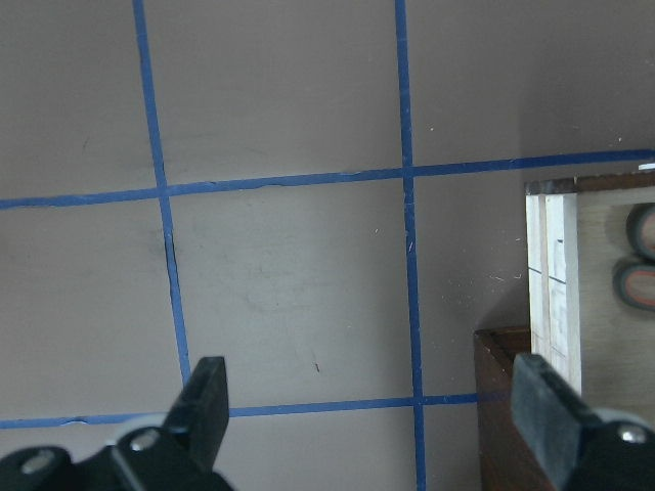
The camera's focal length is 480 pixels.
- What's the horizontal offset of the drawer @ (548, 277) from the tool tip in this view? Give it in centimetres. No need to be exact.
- 13 cm to the right.
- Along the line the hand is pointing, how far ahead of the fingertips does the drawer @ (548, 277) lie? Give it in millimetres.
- 166 mm.
